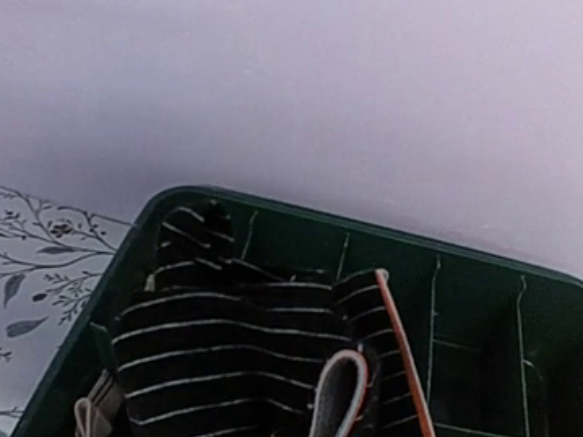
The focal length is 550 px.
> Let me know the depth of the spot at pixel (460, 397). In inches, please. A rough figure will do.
~14 inches
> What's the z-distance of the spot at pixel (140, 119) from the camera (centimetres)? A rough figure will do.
~37 centimetres
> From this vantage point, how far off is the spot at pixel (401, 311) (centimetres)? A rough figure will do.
~36 centimetres
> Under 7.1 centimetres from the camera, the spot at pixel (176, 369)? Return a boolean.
False
